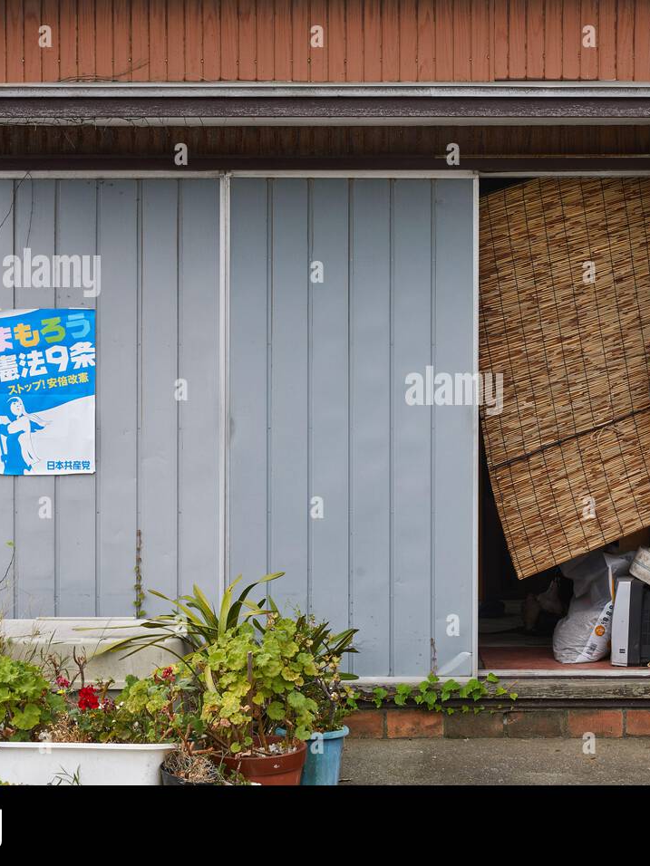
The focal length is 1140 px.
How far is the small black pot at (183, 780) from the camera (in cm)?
509.8
